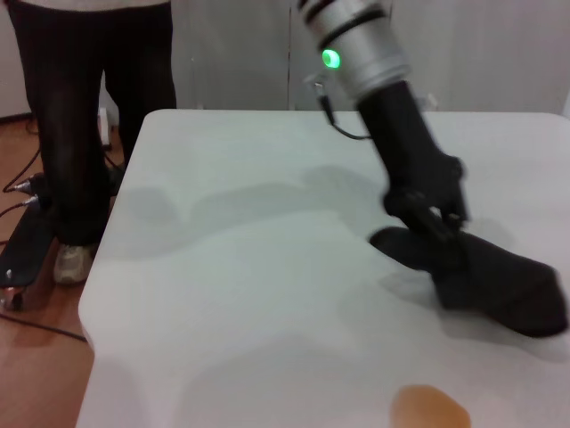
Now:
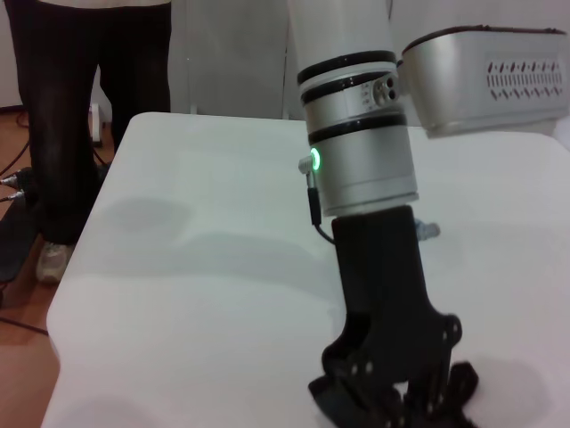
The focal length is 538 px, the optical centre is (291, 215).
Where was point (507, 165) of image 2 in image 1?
[515, 142]
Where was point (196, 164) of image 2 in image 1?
[210, 155]
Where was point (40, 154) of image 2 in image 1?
[51, 158]
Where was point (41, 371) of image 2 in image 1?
[64, 370]
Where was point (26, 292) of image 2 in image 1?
[44, 294]
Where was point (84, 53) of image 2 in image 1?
[91, 57]
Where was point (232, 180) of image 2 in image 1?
[246, 169]
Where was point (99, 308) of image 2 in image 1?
[127, 293]
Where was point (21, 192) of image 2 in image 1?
[35, 197]
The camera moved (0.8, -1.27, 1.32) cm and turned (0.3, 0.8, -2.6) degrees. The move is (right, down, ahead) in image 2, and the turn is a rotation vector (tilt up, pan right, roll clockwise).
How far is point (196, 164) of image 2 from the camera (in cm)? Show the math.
In image 1: (210, 155)
Lens distortion: small
Without the rotation = (210, 155) rotated by (-0.3, -0.8, 2.6) degrees = (205, 154)
Disparity in y = 154 − 164 = -10 px
Pixels from centre = 154 − 215 = -61 px
Depth = (focal length × move down − pixels from centre × move ahead) / disparity = (538 × (-1.27) − (-61) × 1.32) / (-10) = (-683.26 − (-80.52)) / (-10) = -602.74 / (-10) = 60.3 cm
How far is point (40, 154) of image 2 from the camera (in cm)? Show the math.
In image 1: (51, 158)
Lens distortion: small
Without the rotation = (51, 158) rotated by (-0.3, -0.8, 2.6) degrees = (45, 149)
Disparity in x = 45 − 40 = 5 px, too small to triangulate
Depth ≈ 127.6 cm
